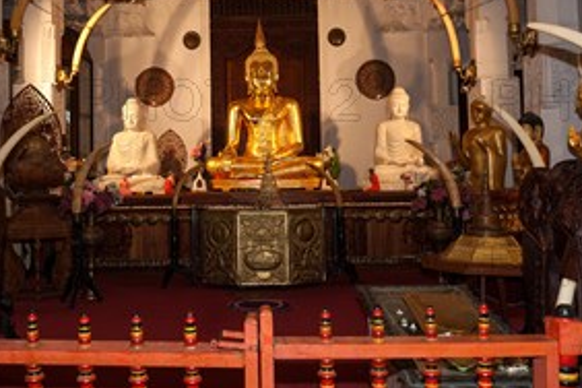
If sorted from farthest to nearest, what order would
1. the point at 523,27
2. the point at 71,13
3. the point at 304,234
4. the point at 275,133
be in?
the point at 71,13 > the point at 275,133 > the point at 523,27 > the point at 304,234

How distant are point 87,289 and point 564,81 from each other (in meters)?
5.04

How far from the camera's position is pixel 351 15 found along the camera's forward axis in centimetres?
1151

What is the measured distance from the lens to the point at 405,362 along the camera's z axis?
2725 mm

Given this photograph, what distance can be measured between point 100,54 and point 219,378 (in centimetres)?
916

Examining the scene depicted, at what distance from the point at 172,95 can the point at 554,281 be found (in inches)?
373

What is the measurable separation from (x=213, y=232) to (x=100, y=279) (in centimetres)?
154

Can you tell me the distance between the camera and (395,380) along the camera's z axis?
298 centimetres

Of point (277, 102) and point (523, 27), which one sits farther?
point (277, 102)

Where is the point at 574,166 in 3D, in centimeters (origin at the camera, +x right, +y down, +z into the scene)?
(115, -12, 276)

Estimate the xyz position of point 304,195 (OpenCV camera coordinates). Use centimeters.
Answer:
(13, 0, 656)

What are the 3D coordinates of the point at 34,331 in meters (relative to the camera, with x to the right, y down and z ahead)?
(-0.74, 0.39, 1.95)

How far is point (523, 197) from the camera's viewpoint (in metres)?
3.05

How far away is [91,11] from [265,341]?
9993mm

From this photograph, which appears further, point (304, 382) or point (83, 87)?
point (83, 87)

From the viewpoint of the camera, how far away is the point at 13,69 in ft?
26.7

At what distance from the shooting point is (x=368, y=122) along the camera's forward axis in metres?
11.5

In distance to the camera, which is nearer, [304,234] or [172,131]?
[304,234]

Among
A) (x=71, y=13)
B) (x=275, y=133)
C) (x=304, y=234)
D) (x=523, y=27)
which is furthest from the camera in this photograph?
(x=71, y=13)

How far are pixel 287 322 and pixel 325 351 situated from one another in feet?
9.76

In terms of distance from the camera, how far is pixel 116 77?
37.8 feet

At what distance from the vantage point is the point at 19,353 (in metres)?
1.92

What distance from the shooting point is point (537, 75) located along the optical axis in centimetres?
696
